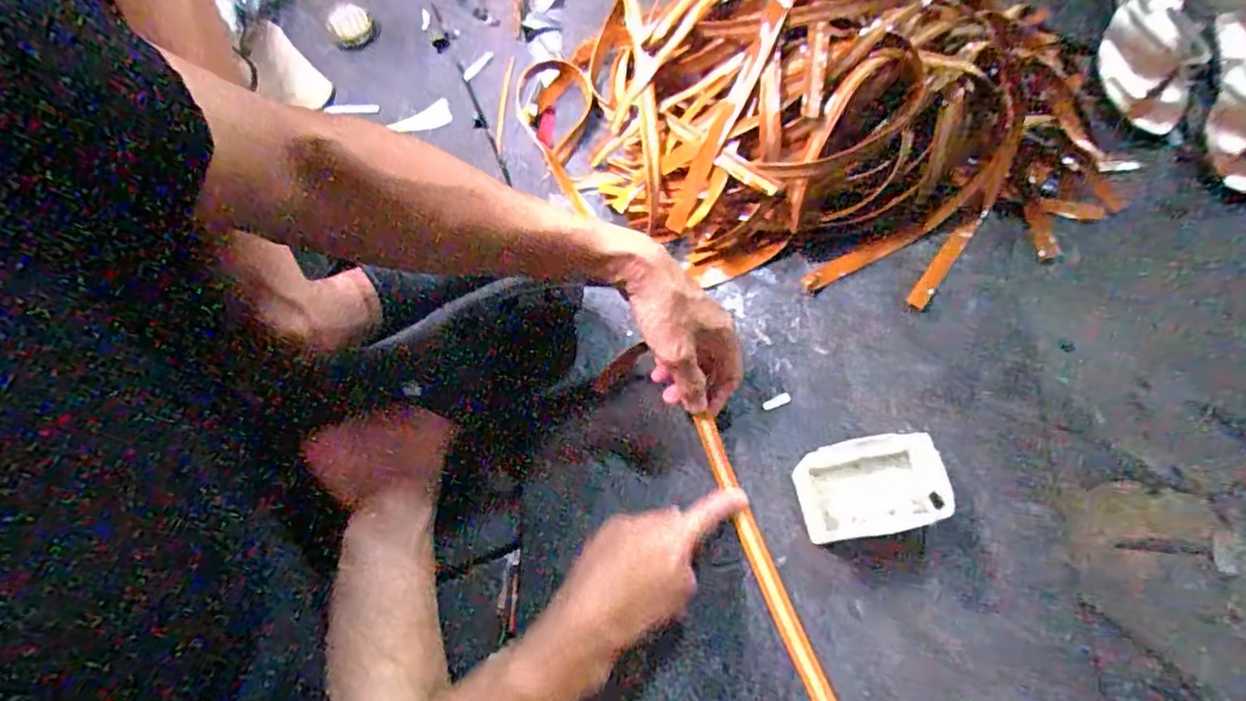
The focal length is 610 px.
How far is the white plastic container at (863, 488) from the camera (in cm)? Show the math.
Edges: (799, 504), (946, 468)
Physical span ≈ 11.6 cm
Span in the image = √((946 − 799)² + (504 − 468)²) = 151 px
Depth = focal length × physical span ÷ span in the image = 610 × 11.6 ÷ 151 = 46.9 cm
